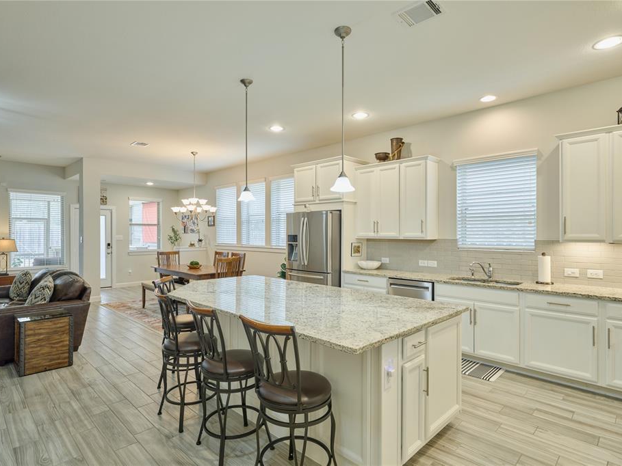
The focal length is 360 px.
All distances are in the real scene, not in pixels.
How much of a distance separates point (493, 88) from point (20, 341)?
17.9ft

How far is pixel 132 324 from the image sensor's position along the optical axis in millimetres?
5316

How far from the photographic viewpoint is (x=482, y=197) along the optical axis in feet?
14.1

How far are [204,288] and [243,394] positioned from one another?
111cm

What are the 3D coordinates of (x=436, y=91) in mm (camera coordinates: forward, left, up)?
(3759, -1307, 1481)

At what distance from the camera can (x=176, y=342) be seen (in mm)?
2554

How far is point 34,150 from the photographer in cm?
619

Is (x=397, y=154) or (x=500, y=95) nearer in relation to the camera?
(x=500, y=95)

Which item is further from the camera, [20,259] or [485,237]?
[20,259]

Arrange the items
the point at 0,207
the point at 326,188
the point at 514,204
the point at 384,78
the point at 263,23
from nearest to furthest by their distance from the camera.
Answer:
the point at 263,23 < the point at 384,78 < the point at 514,204 < the point at 326,188 < the point at 0,207

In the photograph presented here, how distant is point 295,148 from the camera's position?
20.4 feet

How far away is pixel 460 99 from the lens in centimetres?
399

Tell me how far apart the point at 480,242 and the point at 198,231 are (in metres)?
6.75

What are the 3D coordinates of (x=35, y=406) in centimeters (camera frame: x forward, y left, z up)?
(281, 225, -142)

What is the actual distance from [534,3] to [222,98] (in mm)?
2849

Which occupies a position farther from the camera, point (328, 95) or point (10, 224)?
point (10, 224)

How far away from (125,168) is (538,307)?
291 inches

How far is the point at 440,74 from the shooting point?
3.37 metres

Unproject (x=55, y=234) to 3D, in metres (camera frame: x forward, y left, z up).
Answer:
(7.79, 5.76, -0.04)

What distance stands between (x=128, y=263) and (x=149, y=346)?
5467 mm

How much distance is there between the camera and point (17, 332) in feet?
11.7

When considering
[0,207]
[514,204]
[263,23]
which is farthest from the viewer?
[0,207]

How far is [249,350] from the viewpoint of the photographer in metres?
2.45
